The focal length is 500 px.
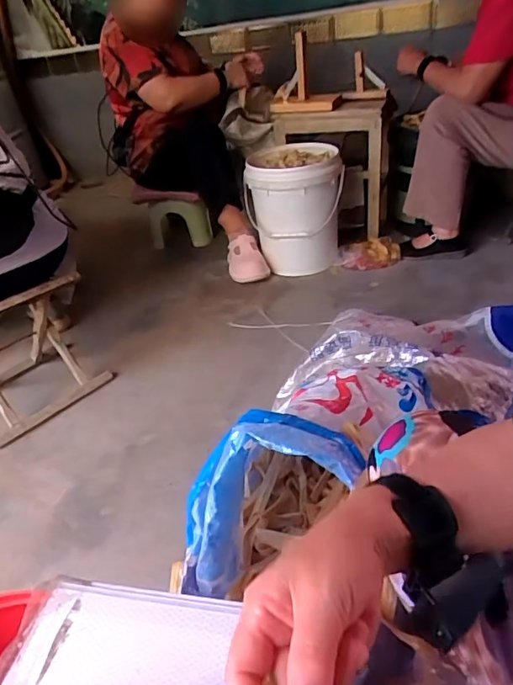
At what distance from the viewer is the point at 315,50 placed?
7.304 feet

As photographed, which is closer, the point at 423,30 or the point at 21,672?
the point at 21,672

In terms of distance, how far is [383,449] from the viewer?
1.488 feet

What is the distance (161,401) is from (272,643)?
923 mm

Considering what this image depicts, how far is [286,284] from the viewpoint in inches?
62.14

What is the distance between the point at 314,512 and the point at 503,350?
520mm

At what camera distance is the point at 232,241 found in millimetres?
1635

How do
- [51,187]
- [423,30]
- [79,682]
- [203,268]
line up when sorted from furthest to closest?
1. [51,187]
2. [423,30]
3. [203,268]
4. [79,682]

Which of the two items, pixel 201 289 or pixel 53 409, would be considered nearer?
pixel 53 409

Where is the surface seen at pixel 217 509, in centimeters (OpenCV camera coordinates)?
(-4.9, 20.7, 61.8)

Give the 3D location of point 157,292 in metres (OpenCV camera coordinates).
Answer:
(-0.337, -0.171, 1.698)

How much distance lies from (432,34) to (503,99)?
93.4 centimetres

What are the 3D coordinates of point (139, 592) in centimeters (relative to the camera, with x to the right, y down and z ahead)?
(-9.8, 20.7, 41.4)

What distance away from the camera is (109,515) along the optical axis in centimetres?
93.3

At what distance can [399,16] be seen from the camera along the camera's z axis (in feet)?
6.75

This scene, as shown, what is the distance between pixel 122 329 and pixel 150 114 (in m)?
0.70

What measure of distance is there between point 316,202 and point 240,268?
31.5 cm

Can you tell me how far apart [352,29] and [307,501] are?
2.14 m

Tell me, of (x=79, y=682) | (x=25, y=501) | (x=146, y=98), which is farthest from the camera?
(x=146, y=98)

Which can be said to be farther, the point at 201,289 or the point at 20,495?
the point at 201,289

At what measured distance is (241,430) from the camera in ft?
1.85

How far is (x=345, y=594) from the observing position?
0.863 ft

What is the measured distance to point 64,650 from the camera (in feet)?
1.24
